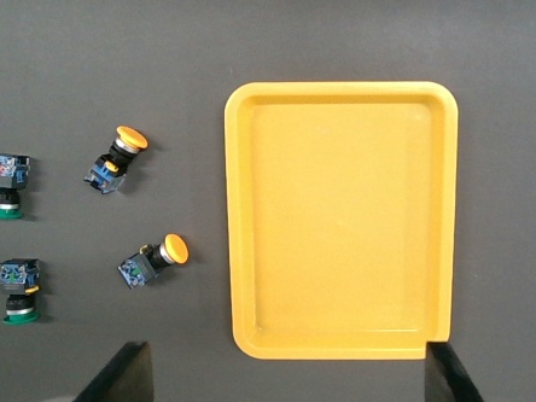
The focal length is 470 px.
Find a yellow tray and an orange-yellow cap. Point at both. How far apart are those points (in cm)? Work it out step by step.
Yellow tray: at (343, 168), depth ~ 56.8 cm
Orange-yellow cap: at (130, 137), depth ~ 55.0 cm
Difference across the image ~ 25.4 cm
Depth difference = 56.8 - 55.0 = 1.8 cm
Total distance = sqrt(difference across the image**2 + depth difference**2) = sqrt(25.4**2 + 1.8**2) = 25.5 cm
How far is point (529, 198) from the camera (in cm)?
56.8
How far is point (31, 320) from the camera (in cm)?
59.0
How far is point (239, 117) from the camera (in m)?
0.54
